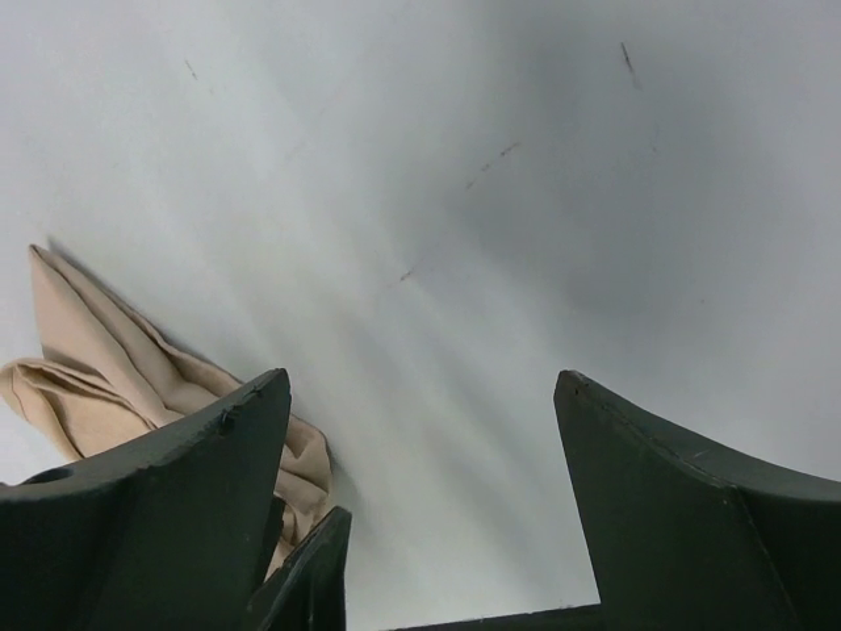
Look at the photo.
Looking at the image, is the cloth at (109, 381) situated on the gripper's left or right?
left

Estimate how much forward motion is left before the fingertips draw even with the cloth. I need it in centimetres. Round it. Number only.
9

